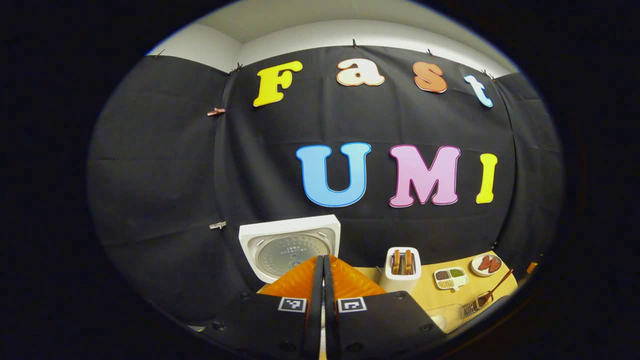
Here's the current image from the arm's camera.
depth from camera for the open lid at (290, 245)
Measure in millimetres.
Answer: The open lid at (290, 245) sits 331 mm from the camera.
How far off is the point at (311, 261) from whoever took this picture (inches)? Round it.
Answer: The depth of the point at (311, 261) is 5 in.
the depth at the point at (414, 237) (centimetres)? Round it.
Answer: The range from the camera to the point at (414, 237) is 59 cm.
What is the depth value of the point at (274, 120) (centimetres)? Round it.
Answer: In this image, the depth of the point at (274, 120) is roughly 72 cm.
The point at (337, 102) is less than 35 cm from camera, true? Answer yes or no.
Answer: No
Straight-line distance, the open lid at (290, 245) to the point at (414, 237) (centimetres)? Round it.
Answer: Going straight from the open lid at (290, 245) to the point at (414, 237) covers 56 cm.
